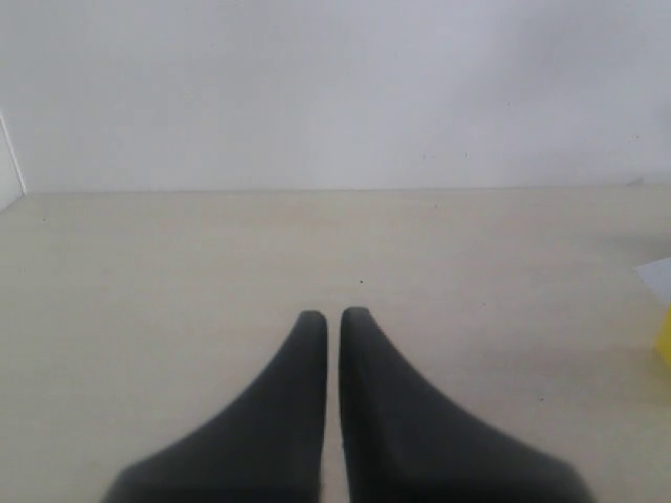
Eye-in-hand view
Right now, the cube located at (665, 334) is 39.9 centimetres from the gripper tips.
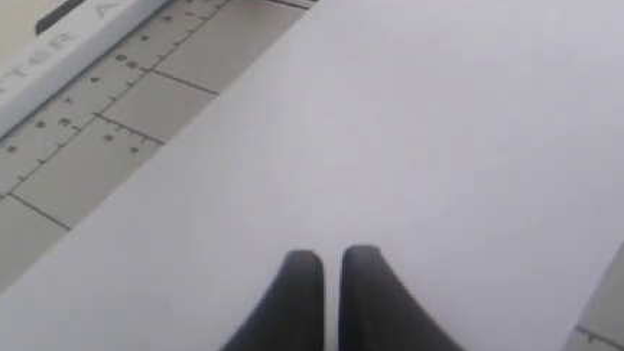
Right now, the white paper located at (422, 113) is 6.9 centimetres from the gripper tips.
